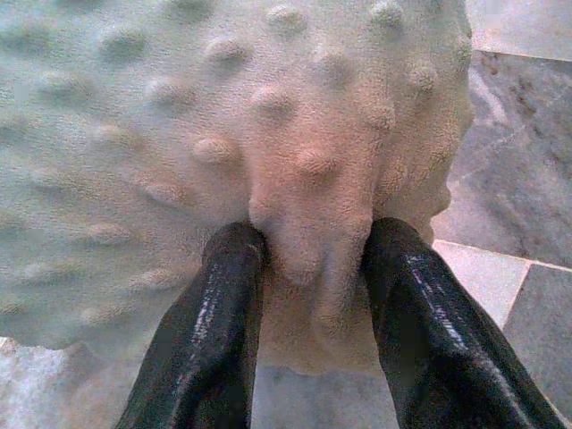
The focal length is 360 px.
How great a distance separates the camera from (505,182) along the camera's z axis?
1.608 ft

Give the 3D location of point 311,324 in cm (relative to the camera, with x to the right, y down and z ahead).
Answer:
(0.7, 3.3, 10.2)

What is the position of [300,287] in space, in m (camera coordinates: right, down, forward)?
(0.003, 0.020, 0.095)

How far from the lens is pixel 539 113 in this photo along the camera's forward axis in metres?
0.517

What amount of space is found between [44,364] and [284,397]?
314mm

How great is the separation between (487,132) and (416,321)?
0.537 m

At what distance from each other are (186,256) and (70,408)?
48.1 cm

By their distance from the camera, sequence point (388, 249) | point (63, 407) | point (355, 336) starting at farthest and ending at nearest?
point (63, 407)
point (355, 336)
point (388, 249)

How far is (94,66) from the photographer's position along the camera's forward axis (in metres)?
0.092

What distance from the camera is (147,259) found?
0.337ft

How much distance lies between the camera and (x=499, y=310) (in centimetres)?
44.4

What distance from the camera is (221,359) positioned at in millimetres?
57

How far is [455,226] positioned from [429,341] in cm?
46.3

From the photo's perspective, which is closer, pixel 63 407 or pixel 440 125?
pixel 440 125

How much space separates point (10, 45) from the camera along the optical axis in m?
0.094

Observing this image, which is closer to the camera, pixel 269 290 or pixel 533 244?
pixel 269 290

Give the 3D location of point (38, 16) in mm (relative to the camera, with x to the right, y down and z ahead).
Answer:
(-64, -49, 93)

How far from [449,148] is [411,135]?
0.062ft

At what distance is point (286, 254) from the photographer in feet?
0.303

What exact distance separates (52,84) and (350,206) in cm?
8.2

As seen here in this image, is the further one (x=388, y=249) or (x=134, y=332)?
(x=134, y=332)

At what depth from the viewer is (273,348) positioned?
111mm

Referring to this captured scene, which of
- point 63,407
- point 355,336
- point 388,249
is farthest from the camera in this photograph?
point 63,407
